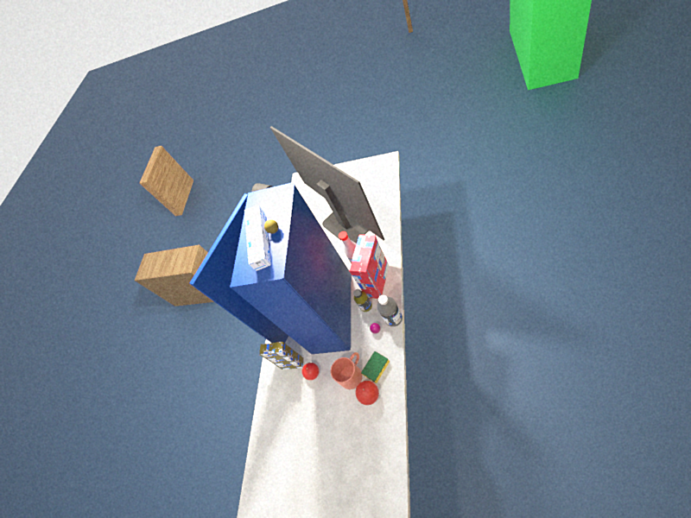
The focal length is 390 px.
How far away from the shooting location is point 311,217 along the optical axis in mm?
1269

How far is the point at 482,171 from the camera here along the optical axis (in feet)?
8.245

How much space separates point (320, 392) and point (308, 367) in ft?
0.322

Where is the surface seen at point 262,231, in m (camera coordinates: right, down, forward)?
(-0.225, -0.073, 1.065)

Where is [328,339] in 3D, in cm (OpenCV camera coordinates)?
(-5.8, 27.7, 135.3)

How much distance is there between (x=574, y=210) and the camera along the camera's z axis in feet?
7.121

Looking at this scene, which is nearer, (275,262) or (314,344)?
(275,262)

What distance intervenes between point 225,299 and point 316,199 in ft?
2.739

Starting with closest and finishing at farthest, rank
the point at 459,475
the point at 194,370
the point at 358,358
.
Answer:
the point at 358,358, the point at 459,475, the point at 194,370

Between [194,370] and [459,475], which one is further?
[194,370]

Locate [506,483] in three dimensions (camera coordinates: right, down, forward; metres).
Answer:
(0.668, 0.933, 1.634)

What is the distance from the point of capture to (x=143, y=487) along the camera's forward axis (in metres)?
2.140

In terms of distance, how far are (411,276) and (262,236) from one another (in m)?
1.381

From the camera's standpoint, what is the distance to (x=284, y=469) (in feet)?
4.263

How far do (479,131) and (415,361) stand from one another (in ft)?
5.405

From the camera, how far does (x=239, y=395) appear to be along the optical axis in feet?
7.351

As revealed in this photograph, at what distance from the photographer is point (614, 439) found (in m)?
1.596

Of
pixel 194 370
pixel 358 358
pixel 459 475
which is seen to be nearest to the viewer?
pixel 358 358

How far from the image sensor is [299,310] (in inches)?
45.56

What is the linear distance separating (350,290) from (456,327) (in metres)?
0.771

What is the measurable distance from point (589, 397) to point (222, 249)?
1636mm

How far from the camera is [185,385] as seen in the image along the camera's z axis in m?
2.395
